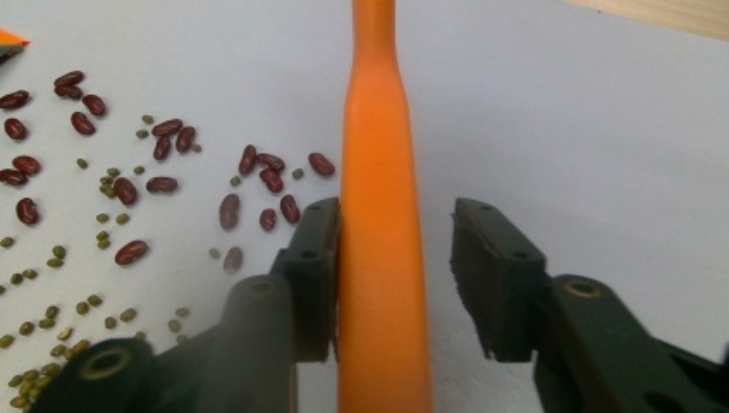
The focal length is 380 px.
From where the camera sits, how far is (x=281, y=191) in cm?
18.4

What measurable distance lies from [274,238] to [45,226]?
0.371 feet

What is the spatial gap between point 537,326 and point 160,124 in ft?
0.674

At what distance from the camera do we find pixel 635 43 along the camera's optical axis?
0.221 m

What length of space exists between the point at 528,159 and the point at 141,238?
0.192 meters

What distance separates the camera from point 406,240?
8.3cm

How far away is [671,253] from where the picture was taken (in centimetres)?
16.4

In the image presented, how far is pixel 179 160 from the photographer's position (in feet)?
0.637

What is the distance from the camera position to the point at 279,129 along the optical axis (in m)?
0.201

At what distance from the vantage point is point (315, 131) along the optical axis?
7.86 inches

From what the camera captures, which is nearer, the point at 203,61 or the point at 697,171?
the point at 697,171

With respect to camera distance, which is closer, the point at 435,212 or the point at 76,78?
the point at 435,212

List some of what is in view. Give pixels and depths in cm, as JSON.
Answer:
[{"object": "orange handle", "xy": [384, 258], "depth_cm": 8.2}]

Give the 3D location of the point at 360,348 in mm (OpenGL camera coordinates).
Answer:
(-1, -29, -76)

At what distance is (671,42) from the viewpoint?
0.221 meters

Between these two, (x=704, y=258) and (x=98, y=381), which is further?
(x=704, y=258)

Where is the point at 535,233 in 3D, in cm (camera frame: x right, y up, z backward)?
(7.9, -1.3, -17.0)

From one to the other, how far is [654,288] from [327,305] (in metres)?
0.156
